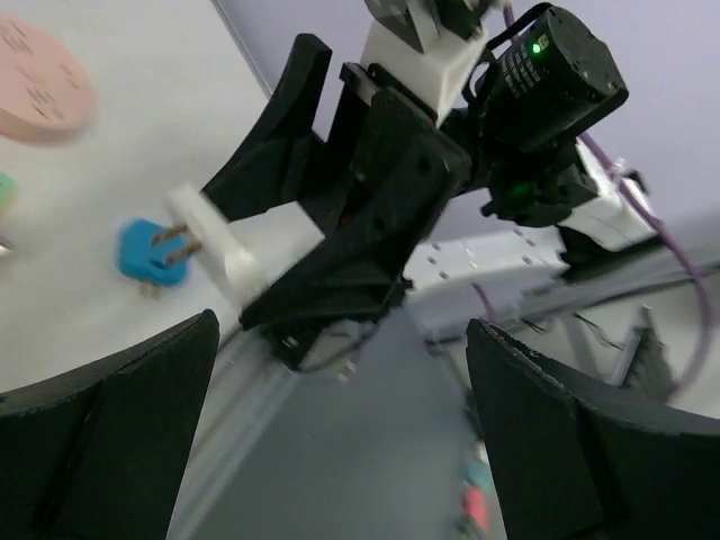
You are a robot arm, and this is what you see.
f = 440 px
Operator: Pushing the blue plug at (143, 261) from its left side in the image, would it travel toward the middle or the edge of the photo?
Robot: the middle
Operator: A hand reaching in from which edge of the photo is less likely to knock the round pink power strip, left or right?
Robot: right
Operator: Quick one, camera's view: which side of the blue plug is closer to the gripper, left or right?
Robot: right
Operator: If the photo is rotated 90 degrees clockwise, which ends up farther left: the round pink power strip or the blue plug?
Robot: the blue plug
